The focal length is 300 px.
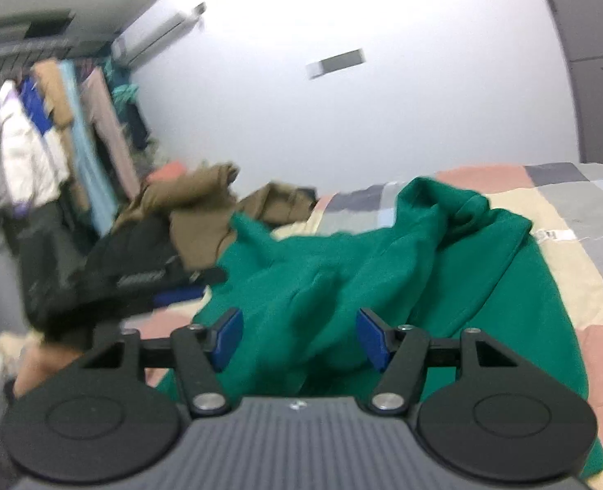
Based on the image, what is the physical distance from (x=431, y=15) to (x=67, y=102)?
2.33 m

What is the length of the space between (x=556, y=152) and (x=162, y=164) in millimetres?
3105

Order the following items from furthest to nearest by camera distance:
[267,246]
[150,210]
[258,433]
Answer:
[150,210] → [267,246] → [258,433]

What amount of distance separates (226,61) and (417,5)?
1411mm

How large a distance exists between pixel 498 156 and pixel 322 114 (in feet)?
4.09

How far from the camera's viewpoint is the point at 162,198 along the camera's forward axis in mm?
740

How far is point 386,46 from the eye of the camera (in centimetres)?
159.1

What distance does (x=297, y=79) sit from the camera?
6.065 feet

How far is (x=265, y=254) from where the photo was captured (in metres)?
0.56

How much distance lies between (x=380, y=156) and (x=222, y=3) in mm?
1673

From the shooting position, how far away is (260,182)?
7.469ft

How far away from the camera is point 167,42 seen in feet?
6.37

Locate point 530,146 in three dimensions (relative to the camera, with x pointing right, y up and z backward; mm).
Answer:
(1550, 663, -1550)

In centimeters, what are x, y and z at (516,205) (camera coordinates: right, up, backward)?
(43.7, 7.7, -50.1)

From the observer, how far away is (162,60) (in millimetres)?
2032

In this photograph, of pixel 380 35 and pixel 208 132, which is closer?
pixel 380 35

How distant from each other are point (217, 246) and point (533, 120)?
208.7 cm

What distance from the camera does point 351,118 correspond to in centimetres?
187.6

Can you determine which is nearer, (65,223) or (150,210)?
(150,210)

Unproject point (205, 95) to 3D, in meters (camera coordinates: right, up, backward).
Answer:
(-0.744, 1.161, -2.080)

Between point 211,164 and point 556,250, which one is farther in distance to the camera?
point 211,164

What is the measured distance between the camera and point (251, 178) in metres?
2.28

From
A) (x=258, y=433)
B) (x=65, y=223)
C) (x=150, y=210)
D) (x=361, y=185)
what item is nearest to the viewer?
(x=258, y=433)
